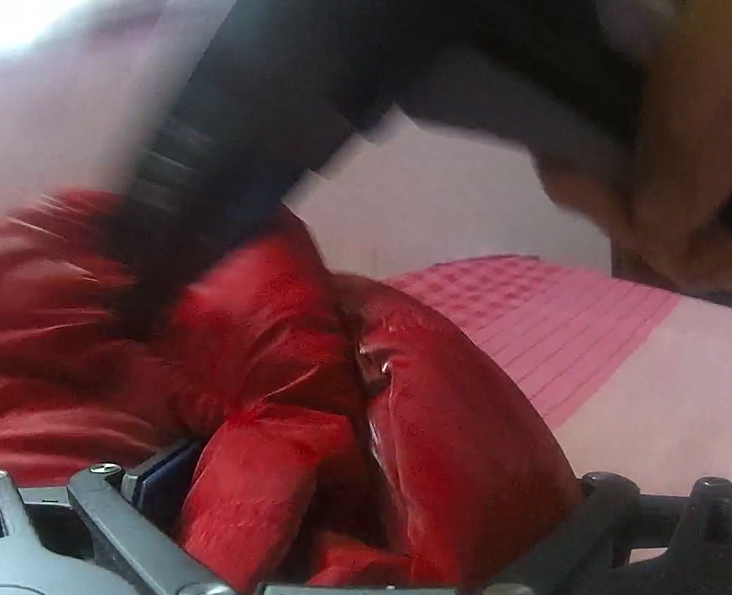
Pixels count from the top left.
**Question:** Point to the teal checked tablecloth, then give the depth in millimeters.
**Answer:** not in the image

